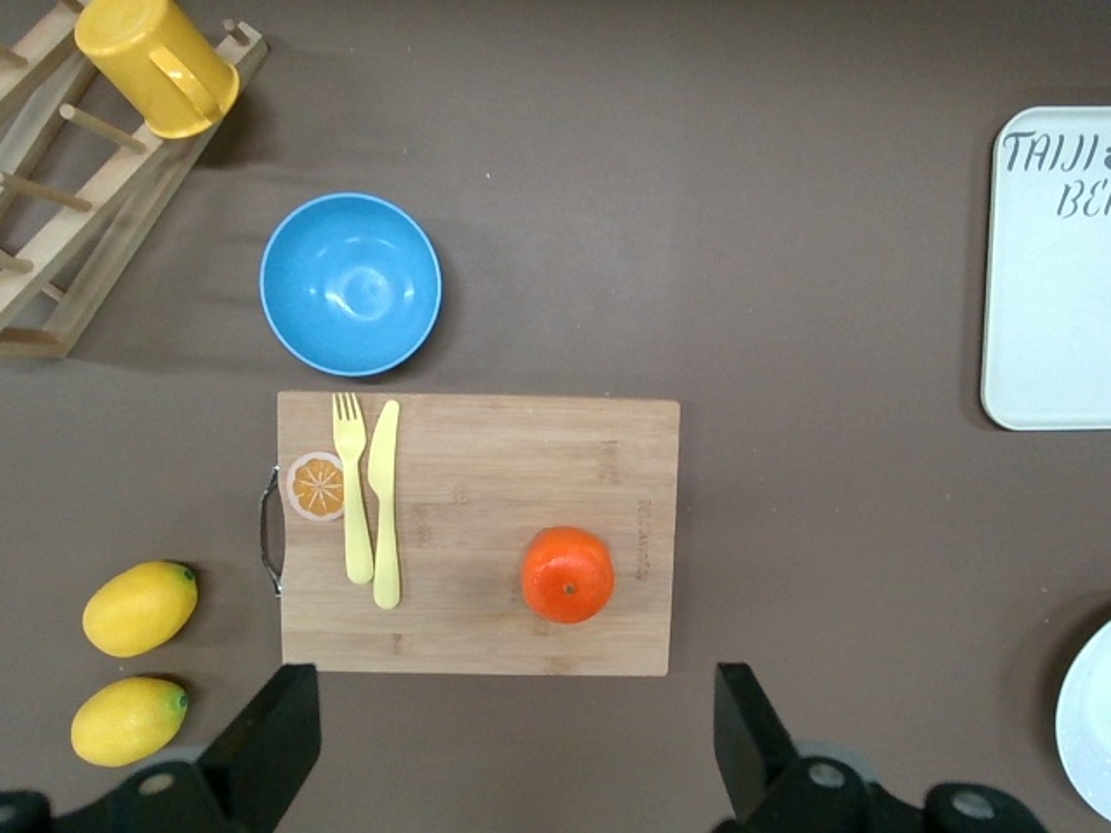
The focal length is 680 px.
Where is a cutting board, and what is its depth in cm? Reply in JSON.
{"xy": [495, 469], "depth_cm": 55.3}
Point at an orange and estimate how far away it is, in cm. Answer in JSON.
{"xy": [568, 564], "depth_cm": 50.6}
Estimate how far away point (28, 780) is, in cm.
58.2
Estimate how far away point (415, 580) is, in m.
0.559
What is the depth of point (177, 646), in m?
0.575
